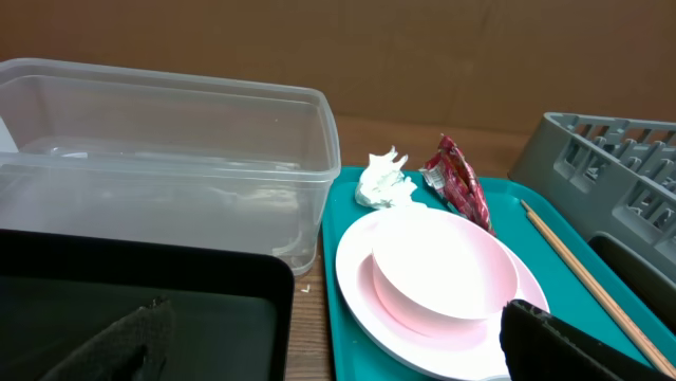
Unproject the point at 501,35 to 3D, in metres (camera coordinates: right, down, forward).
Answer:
(0.268, -0.258, 0.564)

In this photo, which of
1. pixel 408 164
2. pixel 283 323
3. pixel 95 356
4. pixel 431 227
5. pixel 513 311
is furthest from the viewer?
pixel 408 164

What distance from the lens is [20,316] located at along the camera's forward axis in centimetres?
23.3

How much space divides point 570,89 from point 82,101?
0.762 m

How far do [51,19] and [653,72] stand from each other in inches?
39.65

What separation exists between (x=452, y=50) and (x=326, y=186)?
43.9cm

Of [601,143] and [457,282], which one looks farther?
[601,143]

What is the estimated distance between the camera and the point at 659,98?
66.3cm

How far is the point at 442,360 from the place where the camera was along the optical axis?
24.2 centimetres

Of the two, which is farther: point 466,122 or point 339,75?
point 466,122

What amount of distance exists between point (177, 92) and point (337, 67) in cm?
27.8

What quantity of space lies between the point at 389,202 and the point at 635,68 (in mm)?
588

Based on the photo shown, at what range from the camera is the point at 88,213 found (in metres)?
0.243

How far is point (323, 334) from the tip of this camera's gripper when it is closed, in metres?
0.184

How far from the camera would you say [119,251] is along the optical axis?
0.251 meters

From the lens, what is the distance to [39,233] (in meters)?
0.241

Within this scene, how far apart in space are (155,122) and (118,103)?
4.0cm

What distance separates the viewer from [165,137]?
0.404 m

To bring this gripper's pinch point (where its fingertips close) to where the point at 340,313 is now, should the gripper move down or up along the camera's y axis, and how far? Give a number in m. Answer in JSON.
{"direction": "down", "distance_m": 0.064}

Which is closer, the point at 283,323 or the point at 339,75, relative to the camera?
the point at 283,323

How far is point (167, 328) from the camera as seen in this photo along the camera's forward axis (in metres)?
0.093

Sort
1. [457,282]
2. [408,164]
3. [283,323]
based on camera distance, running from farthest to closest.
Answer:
[408,164] > [457,282] > [283,323]

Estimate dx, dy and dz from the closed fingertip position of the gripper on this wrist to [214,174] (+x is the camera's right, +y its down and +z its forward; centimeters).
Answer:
(-8.4, -4.6, 13.9)

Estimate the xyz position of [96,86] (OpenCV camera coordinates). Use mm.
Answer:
(-258, -112, 360)

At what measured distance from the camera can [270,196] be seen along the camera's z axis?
251 mm

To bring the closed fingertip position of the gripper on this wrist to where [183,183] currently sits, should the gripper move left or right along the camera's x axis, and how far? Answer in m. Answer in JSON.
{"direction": "left", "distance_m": 0.107}

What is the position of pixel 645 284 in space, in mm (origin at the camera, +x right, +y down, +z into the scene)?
(310, 93, 344)
